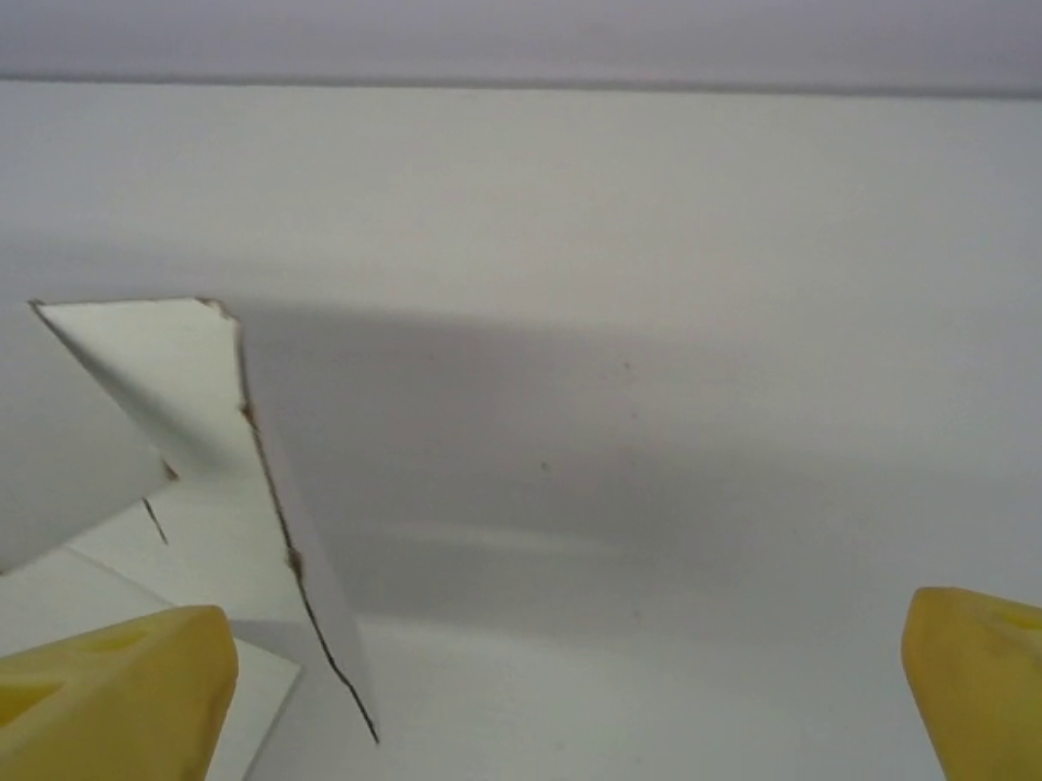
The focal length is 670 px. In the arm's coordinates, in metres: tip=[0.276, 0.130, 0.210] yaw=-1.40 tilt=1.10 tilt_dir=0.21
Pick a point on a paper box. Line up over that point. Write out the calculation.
Paper box: pixel (174, 395)
Spot straight below the gripper: (600, 777)
Error right in the image: about -0.087 m
Error up in the image: about 0.056 m
Image right, in the arm's axes = (cos(yaw), sin(yaw)) = (cos(-1.40), sin(-1.40)) = (0.170, -0.985)
Image up, in the arm's axes = (-sin(yaw), cos(yaw)) = (0.985, 0.170)
Move = error right * image right + error up * image up = -0.087 * (0.170, -0.985) + 0.056 * (0.985, 0.170) = (0.040, 0.095) m
New position = tip + move = (0.276, 0.130) + (0.040, 0.095) = (0.316, 0.225) m
Distance to move = sqrt(0.040^2 + 0.095^2) = 0.103 m
Lined up before moving (within 0.02 m)? 0.103 >= 0.02, so no
